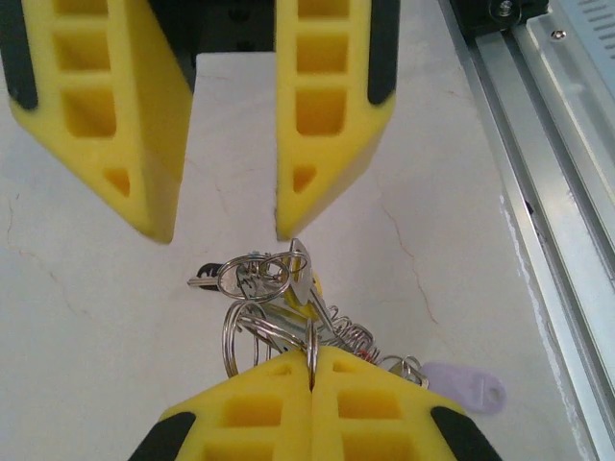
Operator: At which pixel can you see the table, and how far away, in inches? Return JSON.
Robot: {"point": [96, 317], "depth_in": 12.4}
